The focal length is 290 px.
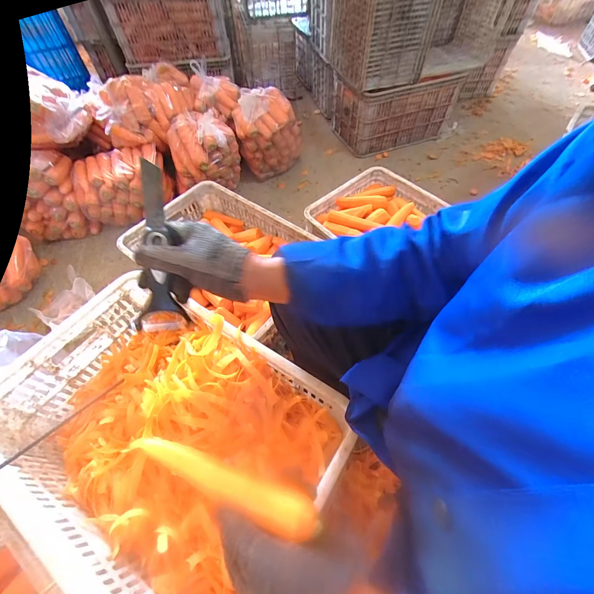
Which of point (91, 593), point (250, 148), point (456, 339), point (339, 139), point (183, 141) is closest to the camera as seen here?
point (456, 339)

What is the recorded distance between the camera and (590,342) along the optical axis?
0.509 ft

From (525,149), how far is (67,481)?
2201 mm

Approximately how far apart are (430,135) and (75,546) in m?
1.918

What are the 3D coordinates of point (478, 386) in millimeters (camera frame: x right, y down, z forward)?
(131, 65, 213)

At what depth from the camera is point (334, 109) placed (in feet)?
5.567

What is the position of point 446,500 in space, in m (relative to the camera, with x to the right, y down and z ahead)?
(0.122, 0.166, 0.240)

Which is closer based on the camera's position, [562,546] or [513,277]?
[562,546]

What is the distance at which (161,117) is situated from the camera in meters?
1.234

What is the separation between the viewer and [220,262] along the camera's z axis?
0.317m

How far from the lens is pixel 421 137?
1501 mm

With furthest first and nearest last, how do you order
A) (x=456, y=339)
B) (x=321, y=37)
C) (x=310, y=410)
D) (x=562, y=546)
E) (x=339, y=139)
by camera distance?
(x=321, y=37) > (x=339, y=139) > (x=310, y=410) > (x=456, y=339) > (x=562, y=546)

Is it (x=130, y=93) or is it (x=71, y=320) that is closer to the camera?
(x=71, y=320)

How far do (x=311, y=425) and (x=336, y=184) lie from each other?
3.689 feet

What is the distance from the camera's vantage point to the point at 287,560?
9.08 inches

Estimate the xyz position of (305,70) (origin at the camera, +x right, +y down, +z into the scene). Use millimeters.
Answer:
(67, -1700, 2207)

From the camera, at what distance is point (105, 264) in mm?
1149

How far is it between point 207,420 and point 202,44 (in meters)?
2.101

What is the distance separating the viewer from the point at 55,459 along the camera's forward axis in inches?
24.74

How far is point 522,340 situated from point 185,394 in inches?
20.17

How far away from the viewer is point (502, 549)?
0.183 m

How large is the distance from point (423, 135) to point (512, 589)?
5.694 feet

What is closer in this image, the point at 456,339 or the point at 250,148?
the point at 456,339
